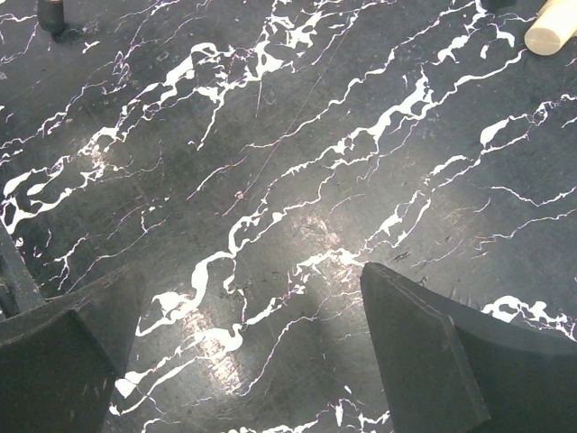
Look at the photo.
1. what is distance of point (x=400, y=280) to the camera
No need to be exact.
about 12 centimetres
2. Estimate depth: point (x=266, y=285). No need to be exact.
about 27 centimetres
3. Length of the straight line joining point (x=366, y=376) and point (x=395, y=397)? No need to be exact.
about 15 centimetres
4. What's the camera depth reading for point (x=366, y=376)? No need to be exact.
about 26 centimetres
5. What's the distance from my viewpoint to point (x=426, y=94)? No need to be exact.
about 30 centimetres
